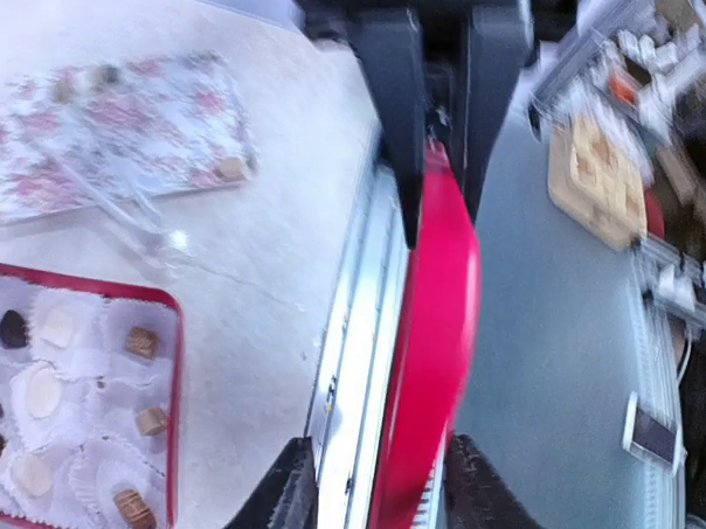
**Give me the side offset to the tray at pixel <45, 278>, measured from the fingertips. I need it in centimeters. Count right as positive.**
-27.6

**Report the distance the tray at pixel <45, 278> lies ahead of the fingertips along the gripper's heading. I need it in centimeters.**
16.9

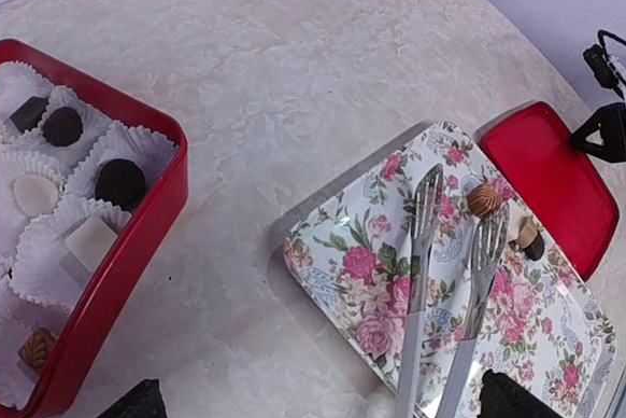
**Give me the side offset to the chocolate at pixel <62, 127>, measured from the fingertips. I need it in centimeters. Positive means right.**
-17.1

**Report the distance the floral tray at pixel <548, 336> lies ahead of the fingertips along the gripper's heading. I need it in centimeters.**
13.9

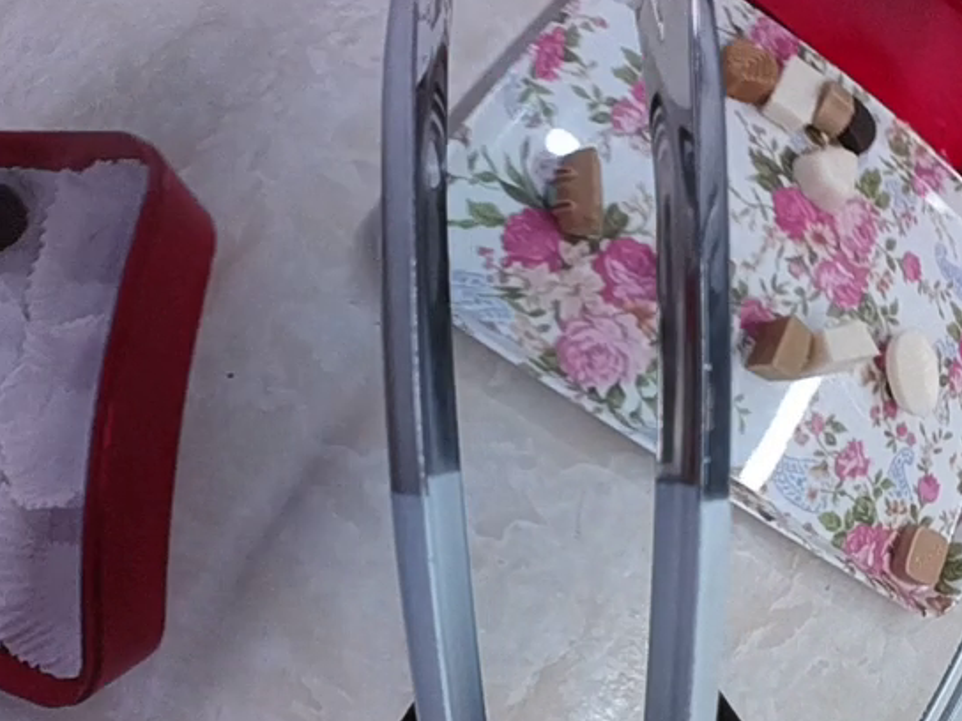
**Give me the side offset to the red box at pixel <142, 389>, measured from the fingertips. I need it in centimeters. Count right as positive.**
-13.1

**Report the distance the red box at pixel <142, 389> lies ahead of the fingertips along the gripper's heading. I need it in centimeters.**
8.4

